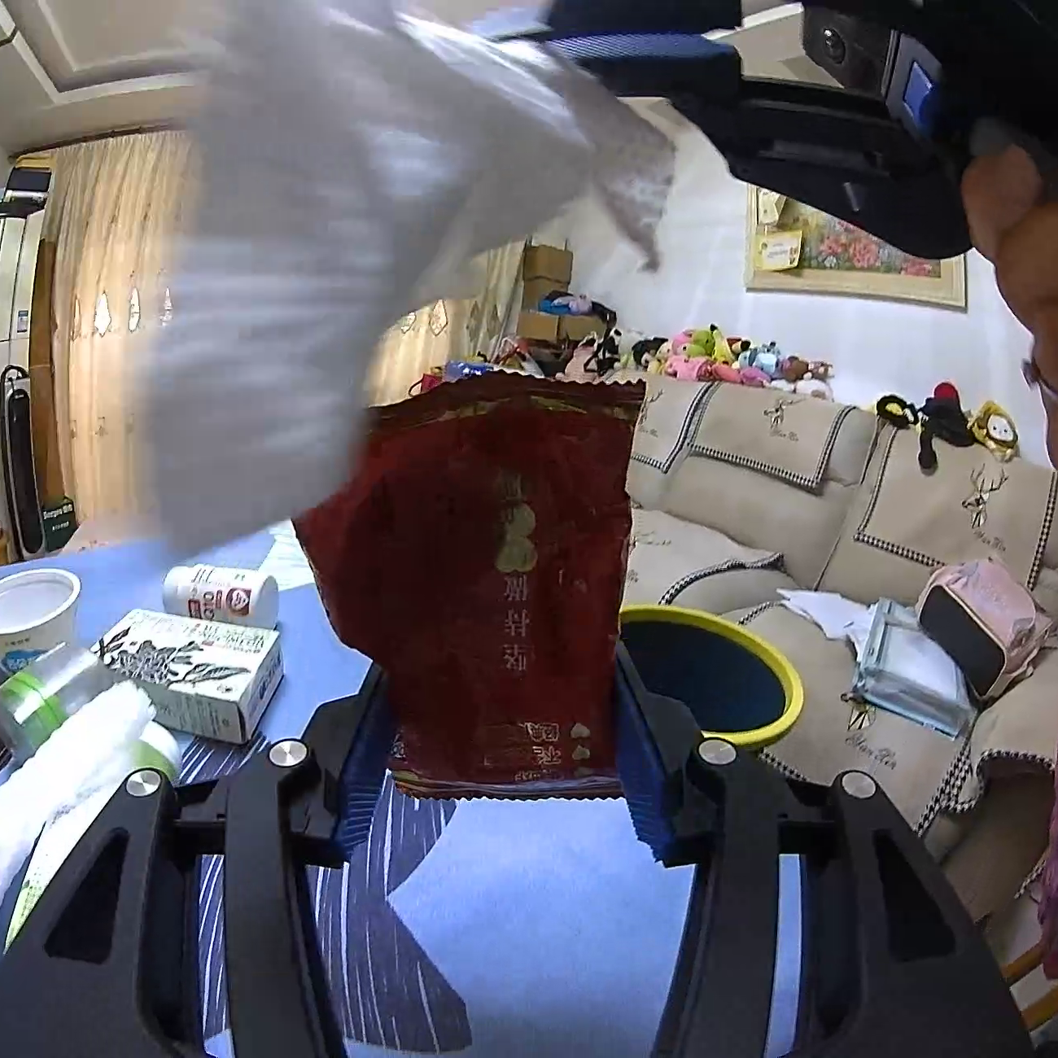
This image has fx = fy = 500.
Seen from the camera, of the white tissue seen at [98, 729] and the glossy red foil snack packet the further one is the white tissue.
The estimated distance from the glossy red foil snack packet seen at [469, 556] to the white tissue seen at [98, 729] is 17.9 cm.
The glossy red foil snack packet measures 6.3 cm across.
